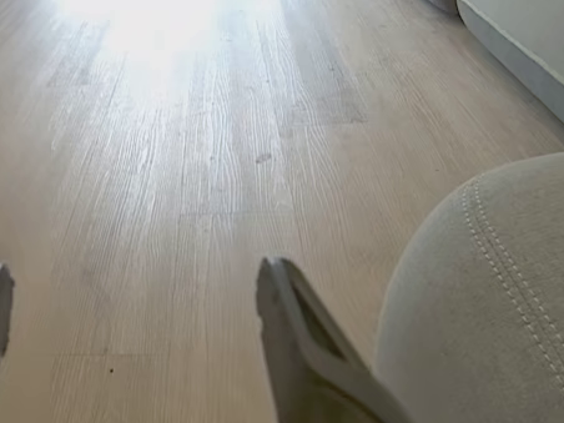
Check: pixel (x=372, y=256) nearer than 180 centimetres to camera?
yes
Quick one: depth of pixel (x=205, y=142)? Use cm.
117.6 centimetres
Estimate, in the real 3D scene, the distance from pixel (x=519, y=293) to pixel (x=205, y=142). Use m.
0.886 metres
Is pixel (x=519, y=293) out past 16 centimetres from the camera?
yes
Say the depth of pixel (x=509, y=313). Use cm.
34.5 centimetres
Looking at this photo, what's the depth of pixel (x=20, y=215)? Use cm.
97.1 centimetres
